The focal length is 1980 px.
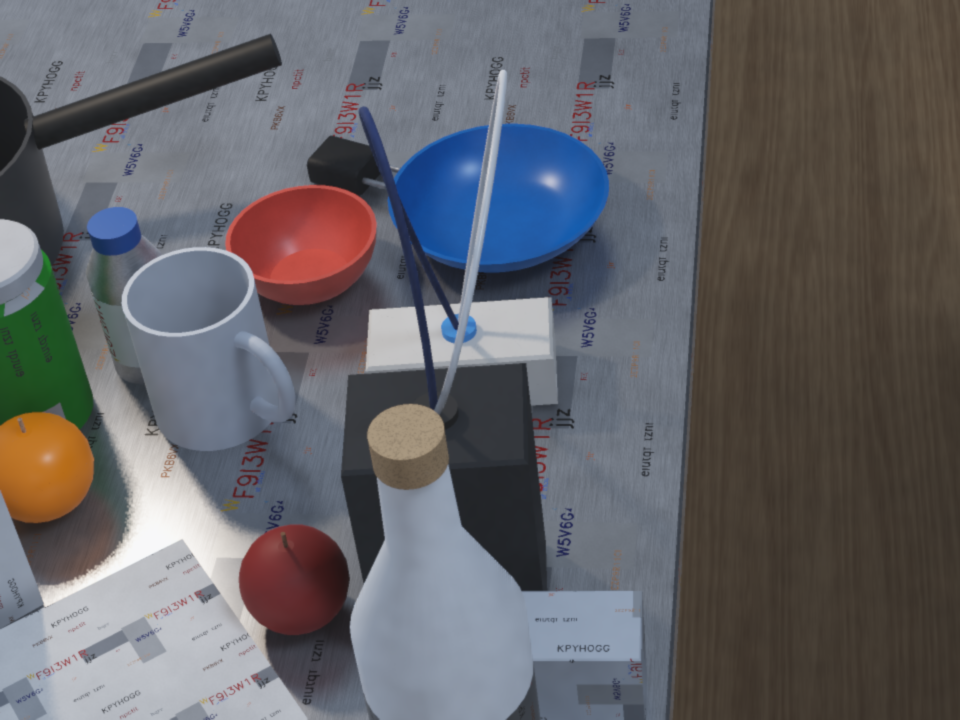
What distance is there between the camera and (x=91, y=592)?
3.634 ft

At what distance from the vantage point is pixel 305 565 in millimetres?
1051

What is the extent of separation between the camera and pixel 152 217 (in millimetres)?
1363

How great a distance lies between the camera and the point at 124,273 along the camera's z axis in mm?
1185

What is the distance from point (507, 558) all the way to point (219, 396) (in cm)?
23.9

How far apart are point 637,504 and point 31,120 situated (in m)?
0.482

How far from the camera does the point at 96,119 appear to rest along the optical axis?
1.293 m

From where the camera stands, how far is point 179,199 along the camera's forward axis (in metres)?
1.375

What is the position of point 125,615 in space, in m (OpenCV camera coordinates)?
(-0.196, 0.141, 1.093)

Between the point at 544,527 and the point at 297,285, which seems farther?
the point at 297,285

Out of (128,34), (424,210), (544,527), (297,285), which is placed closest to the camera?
(544,527)

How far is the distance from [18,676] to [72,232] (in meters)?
0.390

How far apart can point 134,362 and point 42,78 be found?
14.32 inches

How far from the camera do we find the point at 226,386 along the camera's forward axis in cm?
116.2

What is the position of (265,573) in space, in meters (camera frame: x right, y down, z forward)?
(-0.114, 0.114, 1.052)

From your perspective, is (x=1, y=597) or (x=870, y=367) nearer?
(x=1, y=597)

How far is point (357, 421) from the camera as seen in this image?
3.266 feet
